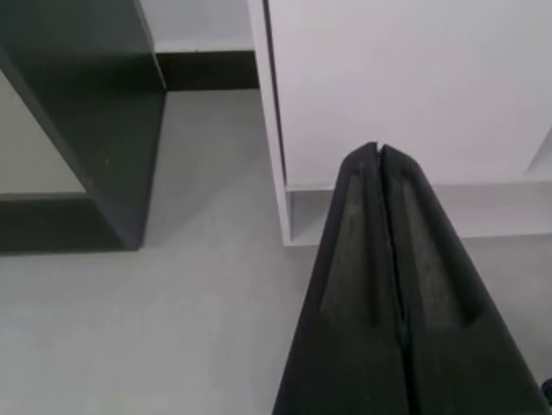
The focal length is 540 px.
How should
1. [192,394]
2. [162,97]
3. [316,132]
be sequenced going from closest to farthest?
1. [316,132]
2. [192,394]
3. [162,97]

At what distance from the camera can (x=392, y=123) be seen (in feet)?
1.344

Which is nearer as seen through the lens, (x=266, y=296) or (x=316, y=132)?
(x=316, y=132)

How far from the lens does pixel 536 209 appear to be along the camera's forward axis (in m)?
0.571

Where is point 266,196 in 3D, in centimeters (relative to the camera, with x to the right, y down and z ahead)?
(-0.9, -1.4, 63.3)

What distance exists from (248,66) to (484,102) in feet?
1.210

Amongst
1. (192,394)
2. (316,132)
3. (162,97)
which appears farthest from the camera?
(162,97)

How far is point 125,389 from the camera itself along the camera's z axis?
0.544 metres

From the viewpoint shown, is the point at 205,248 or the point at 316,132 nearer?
the point at 316,132

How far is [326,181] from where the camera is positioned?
0.479 meters

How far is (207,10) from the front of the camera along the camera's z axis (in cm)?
62.0

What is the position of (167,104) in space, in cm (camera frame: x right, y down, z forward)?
(-13.8, -13.4, 70.7)

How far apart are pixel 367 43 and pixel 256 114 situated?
365 millimetres

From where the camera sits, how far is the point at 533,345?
531 mm

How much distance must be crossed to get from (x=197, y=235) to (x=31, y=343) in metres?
0.194

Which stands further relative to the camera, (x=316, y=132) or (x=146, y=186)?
(x=146, y=186)

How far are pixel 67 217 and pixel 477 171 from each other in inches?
16.95

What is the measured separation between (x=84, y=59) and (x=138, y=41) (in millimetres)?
153

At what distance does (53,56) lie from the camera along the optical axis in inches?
16.51

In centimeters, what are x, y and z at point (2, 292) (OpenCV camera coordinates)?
(-28.5, 8.9, 59.8)

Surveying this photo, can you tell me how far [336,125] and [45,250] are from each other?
1.201 feet

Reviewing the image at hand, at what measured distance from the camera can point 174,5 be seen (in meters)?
0.615

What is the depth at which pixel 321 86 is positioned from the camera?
1.230 feet
